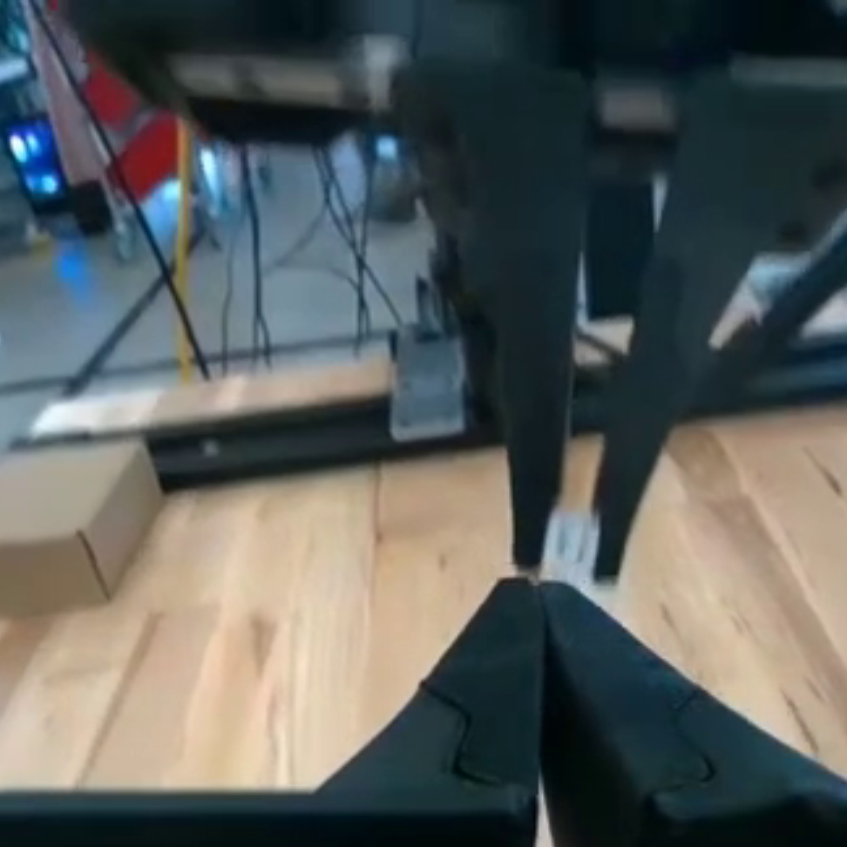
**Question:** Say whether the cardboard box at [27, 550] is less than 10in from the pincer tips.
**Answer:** no

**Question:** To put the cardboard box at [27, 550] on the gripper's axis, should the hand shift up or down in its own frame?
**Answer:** down

